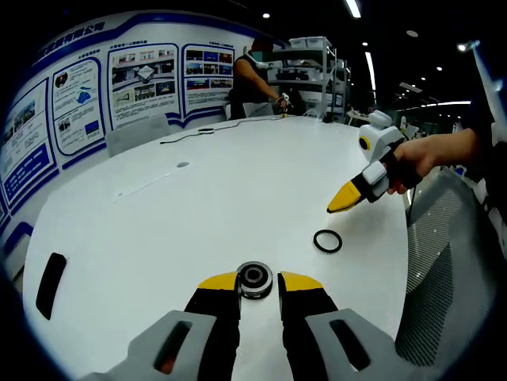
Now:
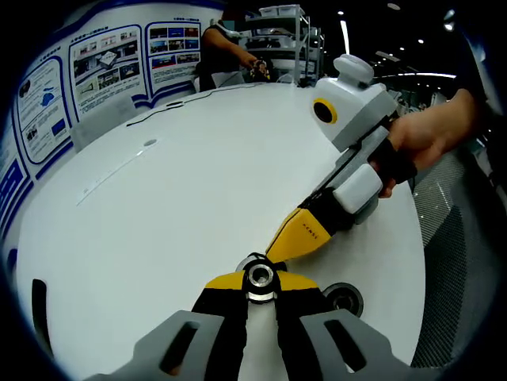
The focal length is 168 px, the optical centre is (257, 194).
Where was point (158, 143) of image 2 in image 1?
[189, 166]
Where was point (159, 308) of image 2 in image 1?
[173, 290]
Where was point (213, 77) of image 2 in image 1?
[244, 106]
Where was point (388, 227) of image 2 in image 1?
[374, 256]
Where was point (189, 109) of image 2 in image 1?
[219, 137]
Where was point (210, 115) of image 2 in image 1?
[237, 146]
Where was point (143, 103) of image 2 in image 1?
[176, 122]
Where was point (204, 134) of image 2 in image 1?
[230, 164]
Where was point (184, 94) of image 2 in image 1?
[216, 120]
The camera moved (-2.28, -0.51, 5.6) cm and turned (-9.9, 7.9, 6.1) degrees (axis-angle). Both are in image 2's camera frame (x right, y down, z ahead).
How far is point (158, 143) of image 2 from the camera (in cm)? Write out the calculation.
Match in image 1: (189, 166)
Lens distortion: too large to triangulate
Estimated depth: about 35.8 cm
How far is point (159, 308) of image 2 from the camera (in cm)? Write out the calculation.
Match in image 1: (173, 290)
Lens distortion: too large to triangulate
Estimated depth: about 10.8 cm
